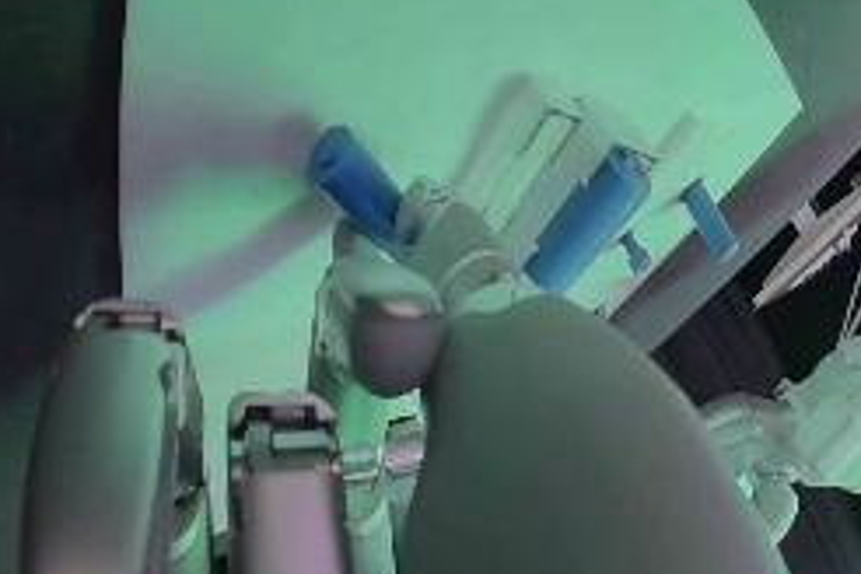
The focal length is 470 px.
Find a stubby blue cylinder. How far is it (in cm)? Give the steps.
Pixel: (341, 162)
Edge pixels: (316, 141), (393, 218)
Size in pixels = √((393 - 316)² + (218 - 141)²) = 109 px
Actual size ≈ 2.7 cm
Depth = focal length × actual size / size in pixels = 470 × 2.7 / 109 = 11.6 cm
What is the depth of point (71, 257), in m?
0.098
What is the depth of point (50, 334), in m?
0.108
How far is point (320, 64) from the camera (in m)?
0.100
